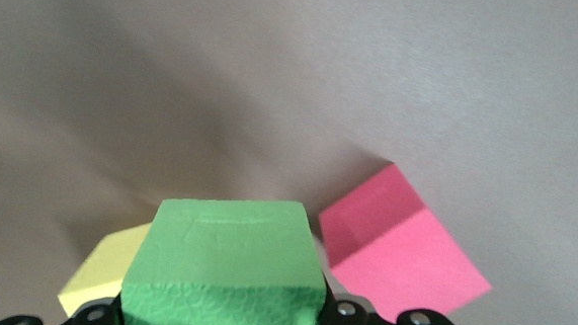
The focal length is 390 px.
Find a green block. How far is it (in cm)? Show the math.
Pixel: (224, 290)
Edge pixels: (122, 283), (324, 283)
Size in pixels = 324 − 122 = 202 px
True size ≈ 6.2 cm
Depth = focal length × true size ÷ size in pixels = 390 × 6.2 ÷ 202 = 12.0 cm
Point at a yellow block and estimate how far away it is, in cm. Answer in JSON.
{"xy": [97, 279], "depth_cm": 21.7}
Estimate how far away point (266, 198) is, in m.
0.26
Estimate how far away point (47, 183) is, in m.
0.26
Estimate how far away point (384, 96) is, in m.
0.23
